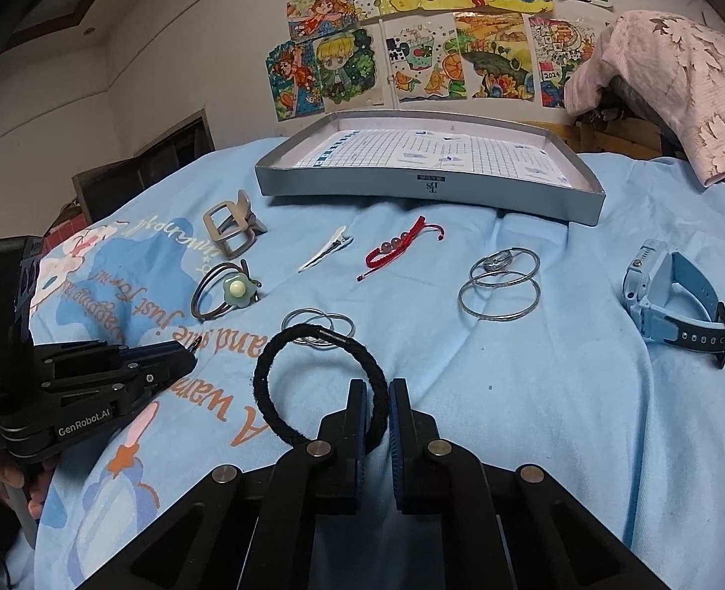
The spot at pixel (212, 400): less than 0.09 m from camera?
no
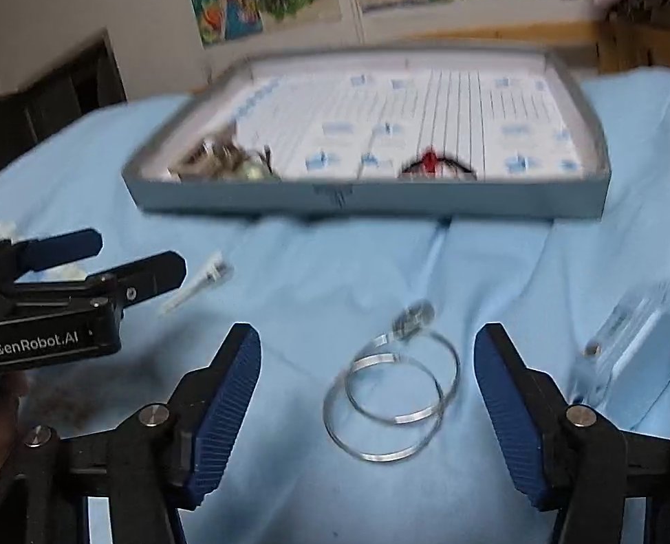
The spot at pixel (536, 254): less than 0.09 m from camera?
no
